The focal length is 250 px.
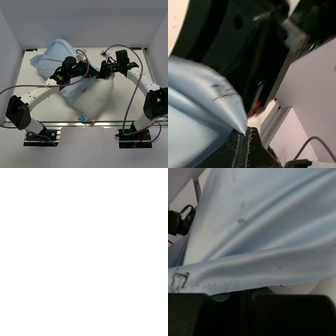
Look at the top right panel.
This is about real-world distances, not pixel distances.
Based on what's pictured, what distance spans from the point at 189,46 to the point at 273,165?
0.328 ft

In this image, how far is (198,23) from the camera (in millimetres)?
149

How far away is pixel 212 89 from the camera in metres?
0.146

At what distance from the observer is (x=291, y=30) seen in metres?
0.133

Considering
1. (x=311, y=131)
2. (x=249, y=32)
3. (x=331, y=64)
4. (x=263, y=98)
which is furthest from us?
(x=311, y=131)

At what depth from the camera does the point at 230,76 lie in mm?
156

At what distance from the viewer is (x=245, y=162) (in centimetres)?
8.7

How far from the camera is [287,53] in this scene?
0.149 metres

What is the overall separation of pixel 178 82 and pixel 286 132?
59.6 centimetres

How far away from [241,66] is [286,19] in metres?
0.038

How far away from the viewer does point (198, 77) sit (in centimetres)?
15.0

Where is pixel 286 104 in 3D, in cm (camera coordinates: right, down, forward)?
(11.0, 6.5, 77.5)

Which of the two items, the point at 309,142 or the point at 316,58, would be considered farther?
the point at 309,142

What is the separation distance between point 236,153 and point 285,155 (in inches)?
24.20

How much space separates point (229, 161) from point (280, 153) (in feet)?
1.972

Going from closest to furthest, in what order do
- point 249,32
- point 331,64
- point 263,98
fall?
point 249,32 < point 263,98 < point 331,64

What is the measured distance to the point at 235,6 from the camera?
129mm

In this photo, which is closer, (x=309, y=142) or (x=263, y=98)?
(x=263, y=98)

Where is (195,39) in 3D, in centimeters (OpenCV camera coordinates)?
(-3.4, -2.7, 15.3)

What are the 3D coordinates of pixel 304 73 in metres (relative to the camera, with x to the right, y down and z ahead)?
(0.149, -0.030, 0.702)

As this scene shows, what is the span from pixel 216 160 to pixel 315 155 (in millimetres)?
799

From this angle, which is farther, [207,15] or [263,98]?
[263,98]

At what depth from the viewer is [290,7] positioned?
0.448ft
